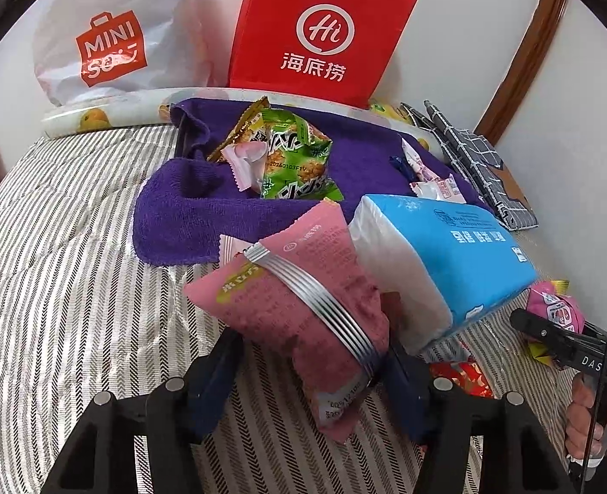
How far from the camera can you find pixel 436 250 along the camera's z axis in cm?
12.0

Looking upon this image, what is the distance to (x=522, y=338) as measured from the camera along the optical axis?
0.585 ft

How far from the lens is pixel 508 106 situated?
493 millimetres

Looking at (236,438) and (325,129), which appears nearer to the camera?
(236,438)

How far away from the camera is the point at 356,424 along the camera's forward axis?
103mm

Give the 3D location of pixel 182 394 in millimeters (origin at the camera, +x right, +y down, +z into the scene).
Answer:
(-37, 44, 64)

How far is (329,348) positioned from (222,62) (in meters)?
0.469

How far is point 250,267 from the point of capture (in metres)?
0.098

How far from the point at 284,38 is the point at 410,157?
0.776 ft

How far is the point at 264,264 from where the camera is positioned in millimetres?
98

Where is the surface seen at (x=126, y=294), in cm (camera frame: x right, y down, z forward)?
(-9.8, 2.4, 12.0)

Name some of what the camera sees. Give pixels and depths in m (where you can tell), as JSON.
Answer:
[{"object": "dusty-pink snack pouch", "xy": [300, 306], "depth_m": 0.088}, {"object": "green snack bag", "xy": [295, 156], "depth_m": 0.164}, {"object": "purple towel", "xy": [192, 207], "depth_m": 0.128}, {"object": "red paper bag", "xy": [317, 35]}]

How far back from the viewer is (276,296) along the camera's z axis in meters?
0.092

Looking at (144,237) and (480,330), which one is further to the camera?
(480,330)

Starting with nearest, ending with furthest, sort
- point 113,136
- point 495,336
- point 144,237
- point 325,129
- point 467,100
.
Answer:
point 144,237
point 495,336
point 113,136
point 325,129
point 467,100

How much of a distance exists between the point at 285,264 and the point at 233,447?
0.266ft

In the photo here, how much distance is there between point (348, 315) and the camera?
87mm

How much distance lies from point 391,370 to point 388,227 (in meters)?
0.070
